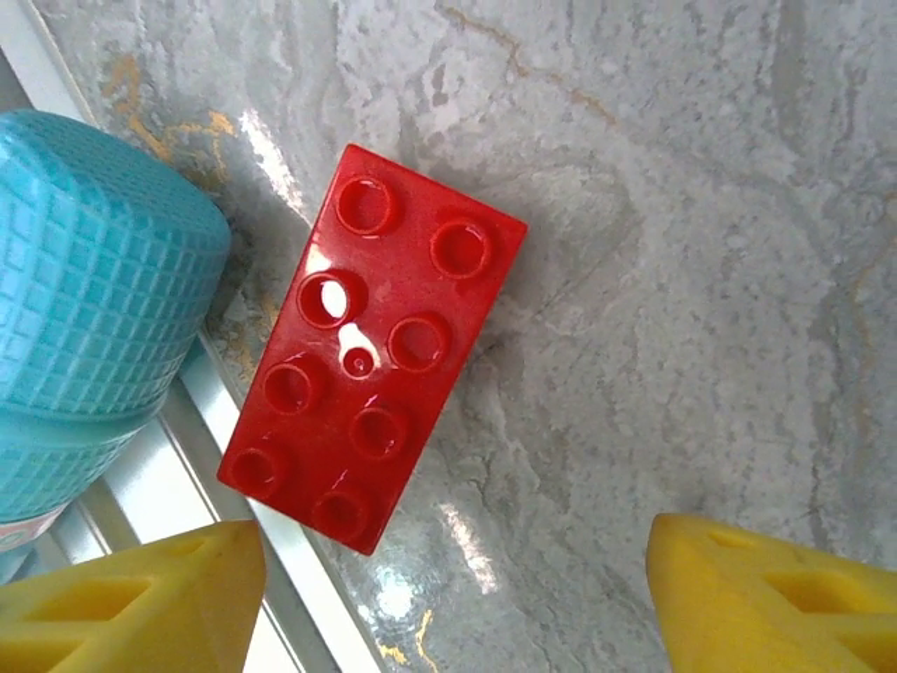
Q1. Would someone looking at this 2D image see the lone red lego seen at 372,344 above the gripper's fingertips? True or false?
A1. True.

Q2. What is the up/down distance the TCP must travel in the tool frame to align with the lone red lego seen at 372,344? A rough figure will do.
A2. Aligning the fingers with the lone red lego seen at 372,344, as seen in the wrist camera, takes a vertical move of 3 centimetres up.

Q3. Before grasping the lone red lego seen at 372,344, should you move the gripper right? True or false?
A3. false

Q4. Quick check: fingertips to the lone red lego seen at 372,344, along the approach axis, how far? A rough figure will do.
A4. Along the gripper's pointing direction, the lone red lego seen at 372,344 lies ahead of the fingertips by 1 centimetre.

